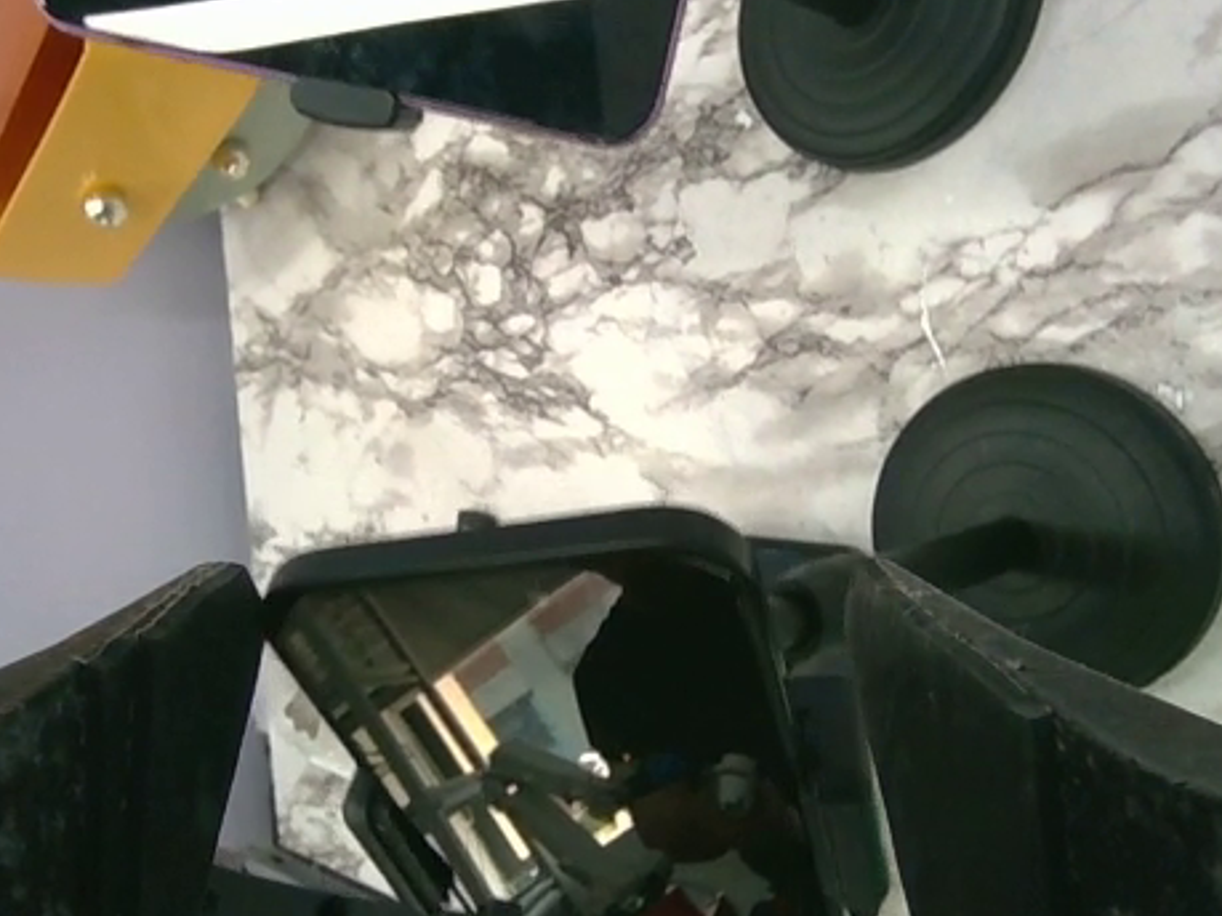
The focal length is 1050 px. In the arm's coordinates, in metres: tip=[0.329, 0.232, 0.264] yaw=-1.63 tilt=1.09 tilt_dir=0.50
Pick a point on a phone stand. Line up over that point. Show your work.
Phone stand: at (890, 6)
Going straight down, the gripper lands at: (555, 590)
Offset right in the image ≈ -0.071 m, ignoring height (the point only appears right of the landing spot because of the viewpoint)
Offset up in the image ≈ 0.165 m
Image right, in the arm's axes = (cos(yaw), sin(yaw)) = (cos(-1.63), sin(-1.63)) = (-0.059, -0.998)
Image up, in the arm's axes = (-sin(yaw), cos(yaw)) = (0.998, -0.059)
Move = offset right * image right + offset up * image up = -0.071 * (-0.059, -0.998) + 0.165 * (0.998, -0.059) = (0.169, 0.061) m
Target = tip + move = (0.329, 0.232) + (0.169, 0.061) = (0.498, 0.293) m
Distance to move = sqrt(0.169^2 + 0.061^2) = 0.180 m
Lined up already (within 0.02 m)? 0.180 >= 0.02, so no
